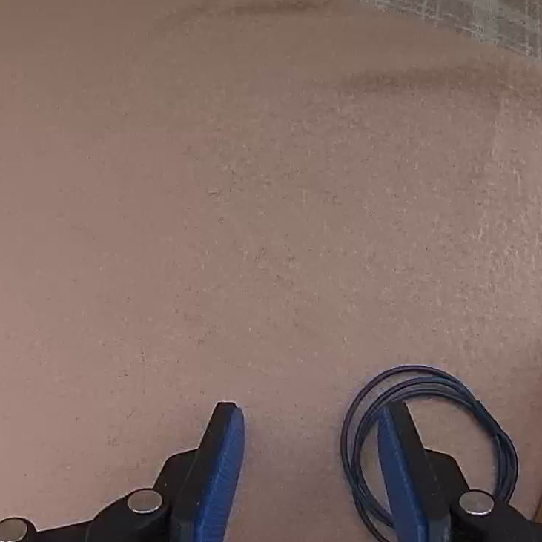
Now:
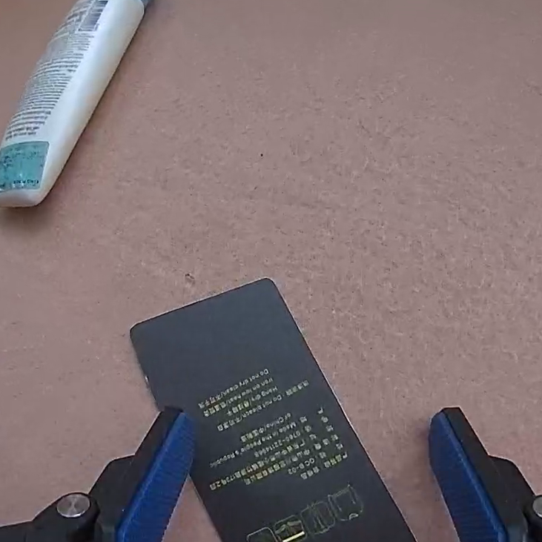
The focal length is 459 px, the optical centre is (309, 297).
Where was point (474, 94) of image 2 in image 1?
[55, 499]
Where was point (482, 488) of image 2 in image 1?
on the gripper
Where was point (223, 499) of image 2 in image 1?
out of view
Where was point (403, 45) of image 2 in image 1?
out of view
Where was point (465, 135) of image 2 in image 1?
out of view
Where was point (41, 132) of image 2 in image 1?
out of view
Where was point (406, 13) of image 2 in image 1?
out of view
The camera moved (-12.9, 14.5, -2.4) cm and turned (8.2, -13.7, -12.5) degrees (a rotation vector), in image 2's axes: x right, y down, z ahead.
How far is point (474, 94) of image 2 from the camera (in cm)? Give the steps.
In image 1: (55, 499)
Lens distortion: too large to triangulate
Depth ≈ 15.4 cm
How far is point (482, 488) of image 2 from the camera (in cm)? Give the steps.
In image 1: it moves with the camera, so can't triangulate
Depth ≈ 8.0 cm
